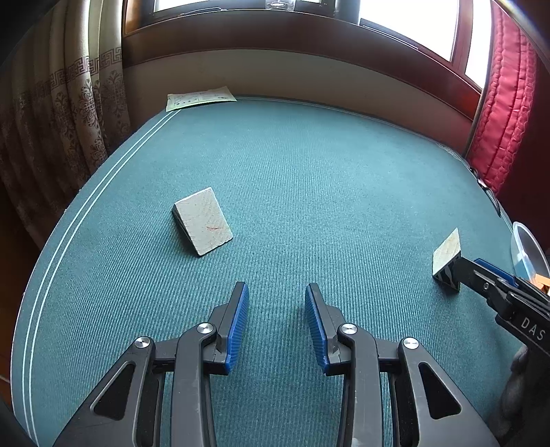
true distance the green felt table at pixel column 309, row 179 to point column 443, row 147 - 50.5 centimetres.
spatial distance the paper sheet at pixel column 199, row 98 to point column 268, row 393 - 48.3 centimetres.
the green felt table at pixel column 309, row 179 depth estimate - 21.6 centimetres.
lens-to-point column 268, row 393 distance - 9.2 centimetres.
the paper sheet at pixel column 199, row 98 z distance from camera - 36.0 centimetres.
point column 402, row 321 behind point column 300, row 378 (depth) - 2.5 centimetres.
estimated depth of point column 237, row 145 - 24.8 centimetres.
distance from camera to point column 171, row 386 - 8.6 centimetres.
